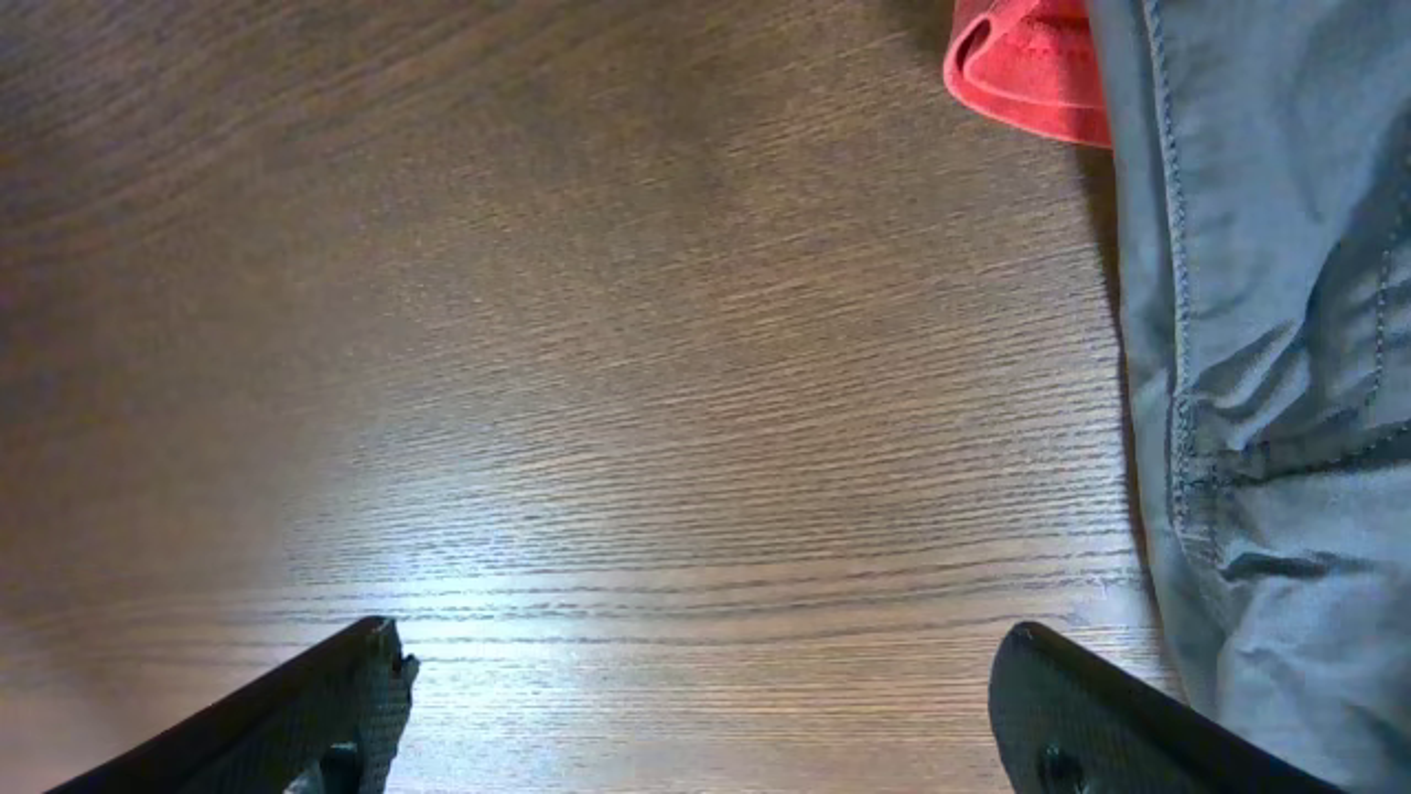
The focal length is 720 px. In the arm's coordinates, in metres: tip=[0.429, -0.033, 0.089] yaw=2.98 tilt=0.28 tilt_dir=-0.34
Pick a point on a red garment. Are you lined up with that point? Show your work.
Red garment: pixel (1021, 62)
Where the gripper would land: (803, 396)
Gap right in the image ~ 0.038 m
Gap up in the image ~ 0.076 m
Image right, in the arm's axes = (cos(yaw), sin(yaw)) = (cos(2.98), sin(2.98)) = (-0.987, 0.161)
Image up, in the arm's axes = (-sin(yaw), cos(yaw)) = (-0.161, -0.987)
Move = gap right * image right + gap up * image up = 0.038 * (-0.987, 0.161) + 0.076 * (-0.161, -0.987) = (-0.050, -0.069) m
Target = tip + move = (0.429, -0.033) + (-0.050, -0.069) = (0.379, -0.102) m
Length of the move = sqrt((-0.050)**2 + (-0.069)**2) = 0.085 m
Lined up (within 0.02 m)? 0.085 >= 0.02, so no
